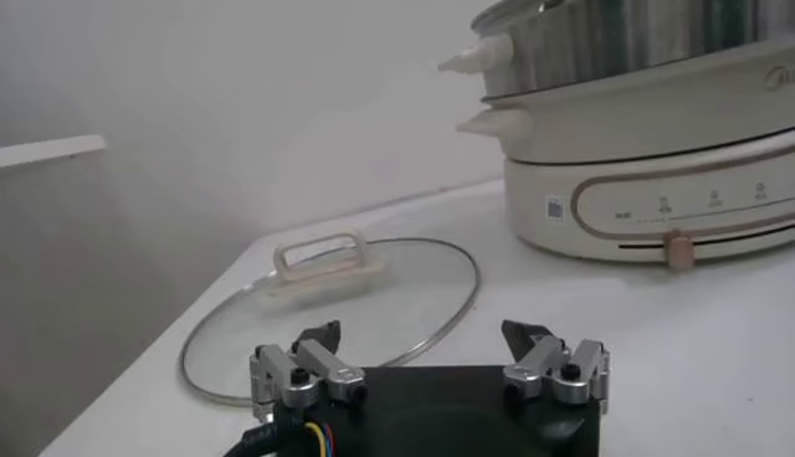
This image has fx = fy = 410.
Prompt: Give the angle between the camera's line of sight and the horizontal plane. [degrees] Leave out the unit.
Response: 17

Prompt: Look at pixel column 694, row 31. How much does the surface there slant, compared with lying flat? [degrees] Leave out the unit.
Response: 86

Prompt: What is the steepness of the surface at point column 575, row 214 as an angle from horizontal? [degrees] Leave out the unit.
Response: 87

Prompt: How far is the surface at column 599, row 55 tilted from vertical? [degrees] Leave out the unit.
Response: 2

